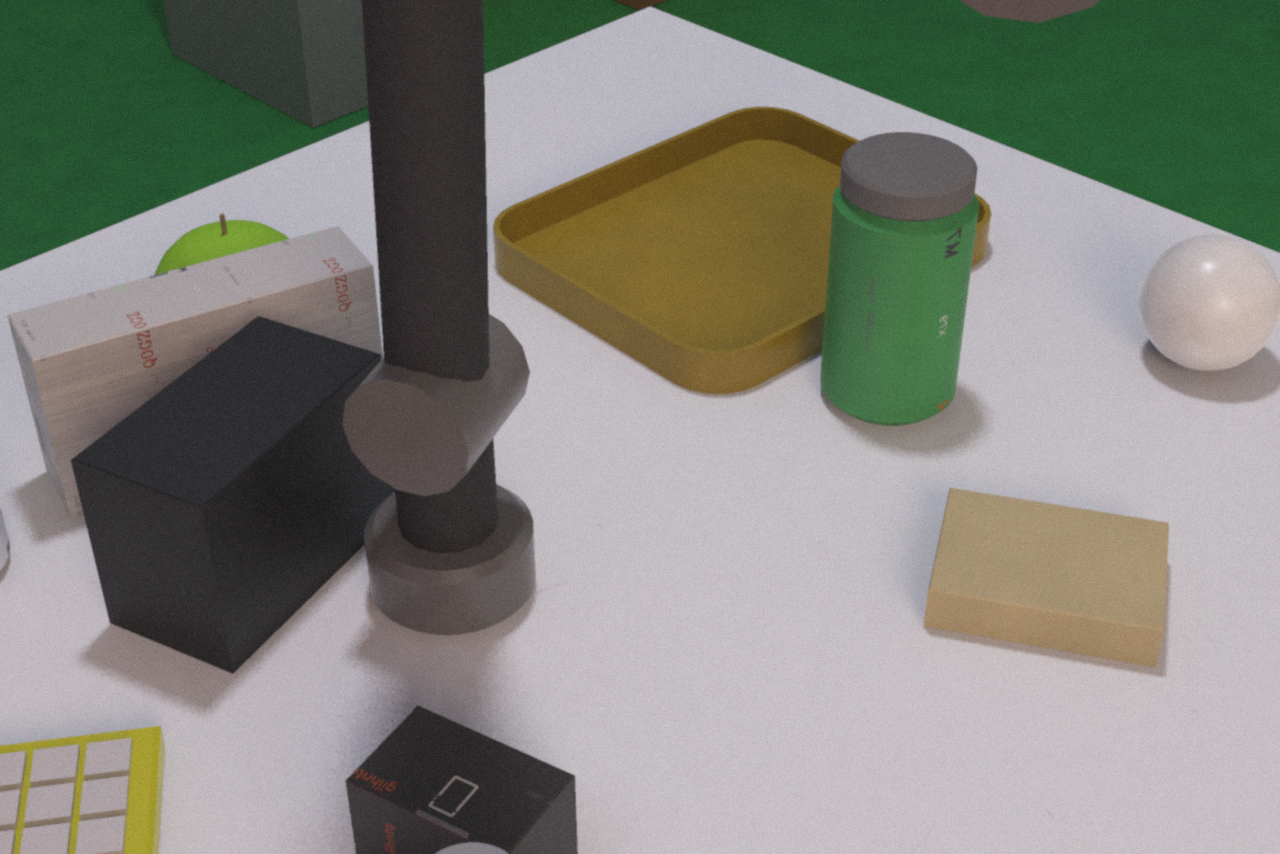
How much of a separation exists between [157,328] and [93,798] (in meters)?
0.216

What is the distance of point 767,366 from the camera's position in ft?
2.853

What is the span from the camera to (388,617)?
0.729m

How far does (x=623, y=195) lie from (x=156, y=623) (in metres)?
0.416

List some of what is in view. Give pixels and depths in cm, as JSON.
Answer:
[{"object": "box", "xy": [230, 493], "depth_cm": 67.1}, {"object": "ball", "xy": [1210, 302], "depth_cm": 83.8}]

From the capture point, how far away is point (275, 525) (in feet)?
2.313

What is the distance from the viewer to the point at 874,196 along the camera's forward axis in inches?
30.46

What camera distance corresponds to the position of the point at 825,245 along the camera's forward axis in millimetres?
975

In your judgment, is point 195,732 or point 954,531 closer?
point 195,732

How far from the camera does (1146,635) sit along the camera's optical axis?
0.702m

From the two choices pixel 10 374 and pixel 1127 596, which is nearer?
pixel 1127 596

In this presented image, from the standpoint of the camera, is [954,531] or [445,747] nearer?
[445,747]

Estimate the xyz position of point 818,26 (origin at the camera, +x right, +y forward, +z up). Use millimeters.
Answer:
(286, 2839, 642)

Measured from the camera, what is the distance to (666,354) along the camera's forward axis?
86.8 centimetres

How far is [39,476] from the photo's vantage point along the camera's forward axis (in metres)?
0.813

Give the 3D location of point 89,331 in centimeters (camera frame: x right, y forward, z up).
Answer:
(-23.4, 75.4, 4.1)

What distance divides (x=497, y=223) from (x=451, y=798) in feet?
1.410

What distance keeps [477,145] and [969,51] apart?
89.39 inches
